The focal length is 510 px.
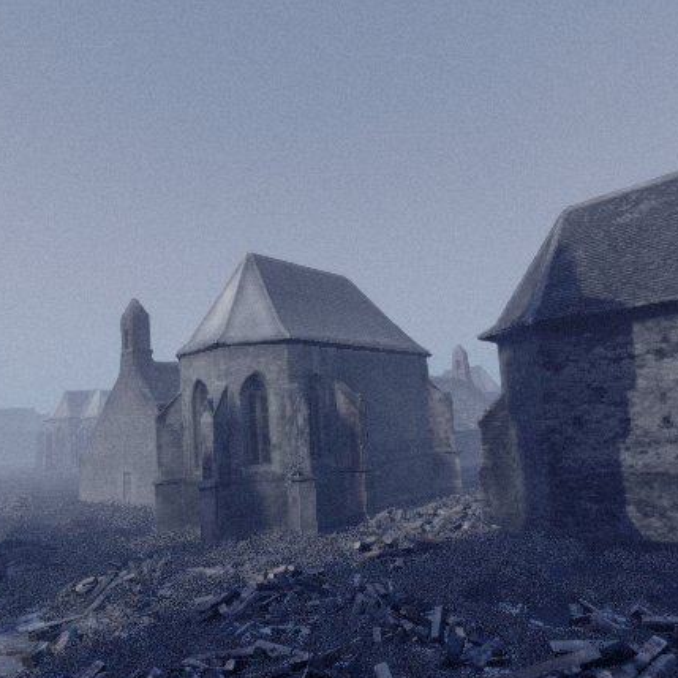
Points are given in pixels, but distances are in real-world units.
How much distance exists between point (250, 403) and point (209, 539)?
5232mm

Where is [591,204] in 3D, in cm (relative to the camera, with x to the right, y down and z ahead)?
(918, -479, 1880)

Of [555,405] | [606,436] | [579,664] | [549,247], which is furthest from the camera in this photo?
[549,247]

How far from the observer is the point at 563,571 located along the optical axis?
43.5 ft

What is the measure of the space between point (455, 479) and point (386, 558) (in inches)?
510

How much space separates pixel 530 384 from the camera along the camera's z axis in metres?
17.0

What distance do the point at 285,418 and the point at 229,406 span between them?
7.11 feet

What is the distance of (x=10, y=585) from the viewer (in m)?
13.6

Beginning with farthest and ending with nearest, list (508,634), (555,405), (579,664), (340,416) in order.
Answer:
(340,416) → (555,405) → (508,634) → (579,664)

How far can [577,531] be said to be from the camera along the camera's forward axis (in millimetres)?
14990

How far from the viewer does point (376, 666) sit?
24.7 feet

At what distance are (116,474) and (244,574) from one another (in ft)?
72.8

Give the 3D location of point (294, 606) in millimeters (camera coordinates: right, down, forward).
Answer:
(-1004, 6056, 11048)

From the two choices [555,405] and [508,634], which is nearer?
[508,634]

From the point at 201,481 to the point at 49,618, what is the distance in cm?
830

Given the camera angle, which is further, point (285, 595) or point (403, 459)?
point (403, 459)

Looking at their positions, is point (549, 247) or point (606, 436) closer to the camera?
point (606, 436)

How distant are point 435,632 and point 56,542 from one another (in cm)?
1650

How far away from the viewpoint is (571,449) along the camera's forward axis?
15.4 metres

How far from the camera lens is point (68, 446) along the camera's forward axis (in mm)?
75452

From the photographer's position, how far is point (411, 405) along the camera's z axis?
25577 millimetres

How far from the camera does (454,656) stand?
8340mm

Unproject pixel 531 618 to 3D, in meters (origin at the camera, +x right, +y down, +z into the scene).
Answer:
(3.78, 5.53, 9.68)
